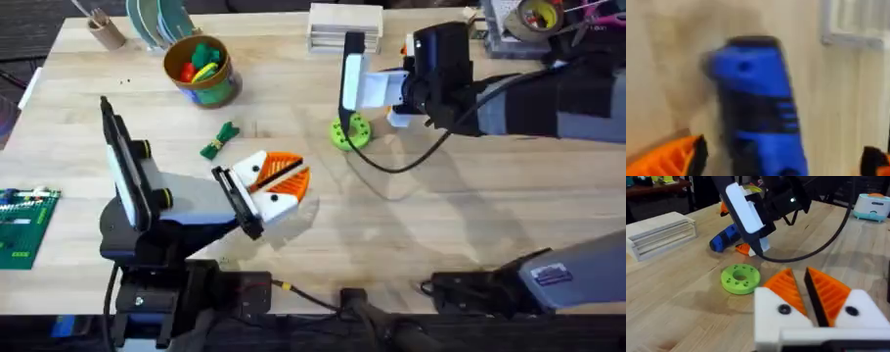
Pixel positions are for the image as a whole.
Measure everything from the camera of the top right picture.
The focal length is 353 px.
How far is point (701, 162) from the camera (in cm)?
20.4
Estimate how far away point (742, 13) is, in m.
0.21
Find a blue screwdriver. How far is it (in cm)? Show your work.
Position in the image: (758, 139)
Opposite edges: (732, 162), (802, 145)
Span in the image = √((802 − 732)² + (162 − 145)²) = 72 px
Actual span ≈ 4.7 cm
Depth = focal length × actual span / span in the image = 353 × 4.7 / 72 = 23.0 cm
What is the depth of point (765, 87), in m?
0.20
